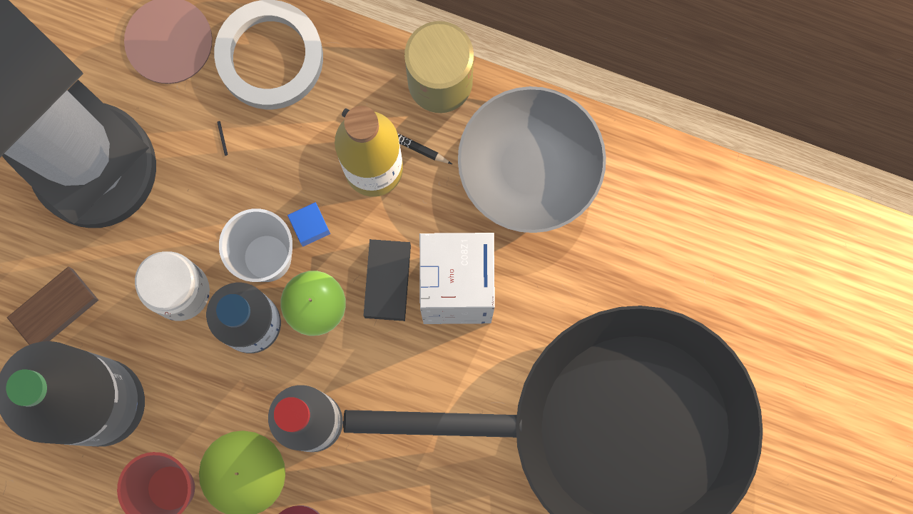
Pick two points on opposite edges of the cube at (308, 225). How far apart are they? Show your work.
True size ≈ 3.5 cm
Edges: (301, 208), (316, 240)
Size in pixels = √((316 − 301)² + (240 − 208)²) = 35 px
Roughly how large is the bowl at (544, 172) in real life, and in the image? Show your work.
True size ≈ 14.7 cm
Edges: (480, 107), (583, 211)
Size in pixels = √((583 − 480)² + (211 − 107)²) = 146 px
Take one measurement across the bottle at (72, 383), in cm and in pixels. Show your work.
True size ≈ 8.5 cm
Edges: (68, 444), (75, 347)
Size in pixels = √((75 − 68)² + (444 − 347)²) = 97 px
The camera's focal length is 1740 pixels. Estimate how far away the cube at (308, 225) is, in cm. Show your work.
Distance from the camera = focal length × true size ÷ size in pixels = 1740 × 3.5 ÷ 35 = 174.0 cm
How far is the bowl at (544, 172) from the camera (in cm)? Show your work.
Distance from the camera = focal length × true size ÷ size in pixels = 1740 × 14.7 ÷ 146 = 175.2 cm
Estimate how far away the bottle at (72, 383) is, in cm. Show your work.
Distance from the camera = focal length × true size ÷ size in pixels = 1740 × 8.5 ÷ 97 = 152.5 cm
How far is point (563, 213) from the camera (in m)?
1.743
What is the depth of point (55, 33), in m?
1.788
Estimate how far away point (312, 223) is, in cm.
173.2
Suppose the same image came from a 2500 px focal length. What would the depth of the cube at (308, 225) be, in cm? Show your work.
Distance from the camera = focal length × true size ÷ size in pixels = 2500 × 3.5 ÷ 35 = 250.0 cm
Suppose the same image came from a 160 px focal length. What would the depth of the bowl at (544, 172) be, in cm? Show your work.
Distance from the camera = focal length × true size ÷ size in pixels = 160 × 14.7 ÷ 146 = 16.1 cm
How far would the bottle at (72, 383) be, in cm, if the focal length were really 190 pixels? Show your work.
Distance from the camera = focal length × true size ÷ size in pixels = 190 × 8.5 ÷ 97 = 16.6 cm
